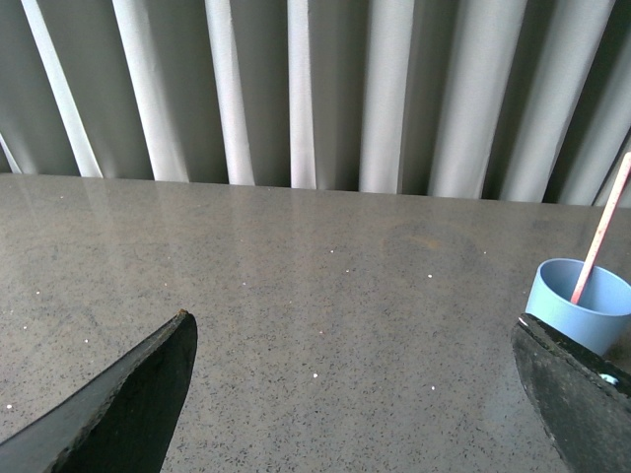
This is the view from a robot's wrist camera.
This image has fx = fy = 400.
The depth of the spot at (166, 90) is 66 centimeters.
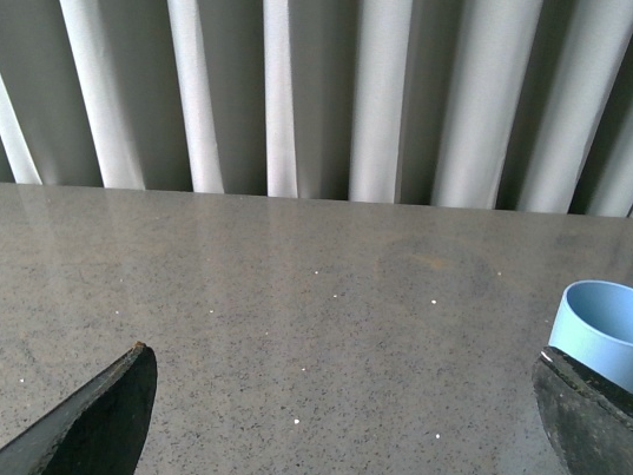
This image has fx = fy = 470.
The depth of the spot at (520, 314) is 51 centimeters.
